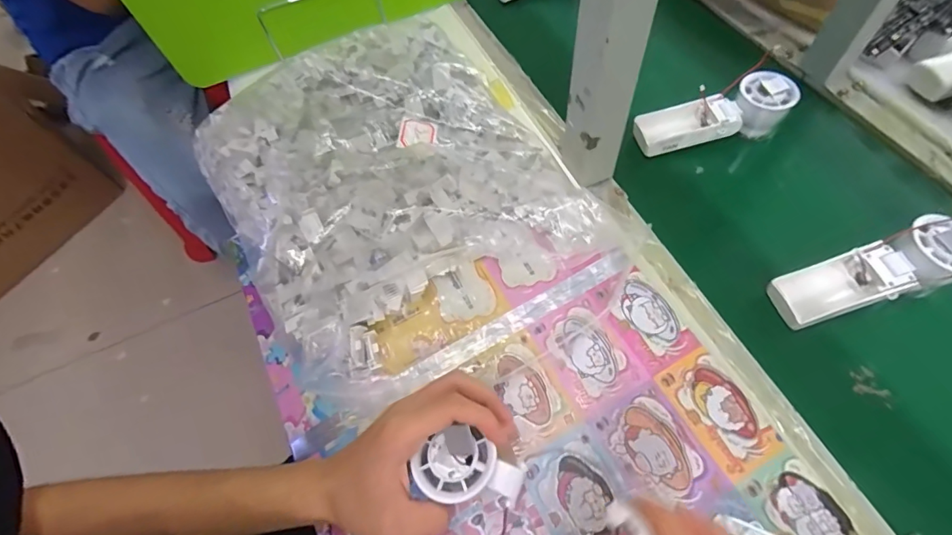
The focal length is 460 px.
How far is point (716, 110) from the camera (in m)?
0.486
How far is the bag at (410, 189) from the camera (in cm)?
44.9
